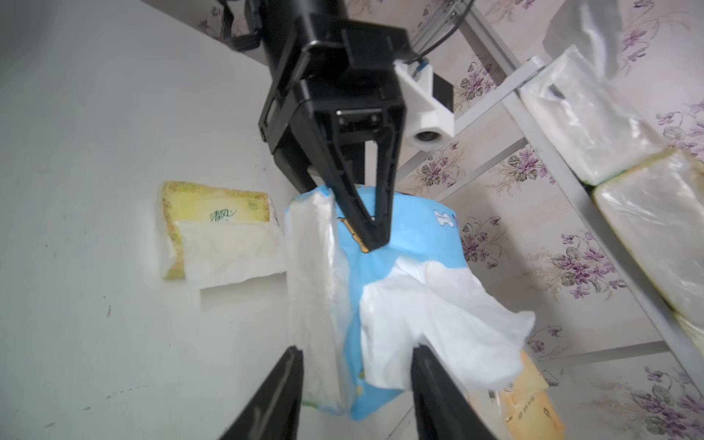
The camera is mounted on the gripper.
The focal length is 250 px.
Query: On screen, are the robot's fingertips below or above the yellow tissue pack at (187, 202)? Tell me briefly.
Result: The robot's fingertips appear below the yellow tissue pack at (187, 202) in the photo.
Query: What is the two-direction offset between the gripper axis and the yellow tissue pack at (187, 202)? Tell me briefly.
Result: It's 19.5cm left and 2.3cm down.
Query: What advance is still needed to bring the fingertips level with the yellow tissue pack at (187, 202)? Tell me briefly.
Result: Estimated 19.7cm.
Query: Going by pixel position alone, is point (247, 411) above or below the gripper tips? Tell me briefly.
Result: In the photo, point (247, 411) is below the gripper tips.
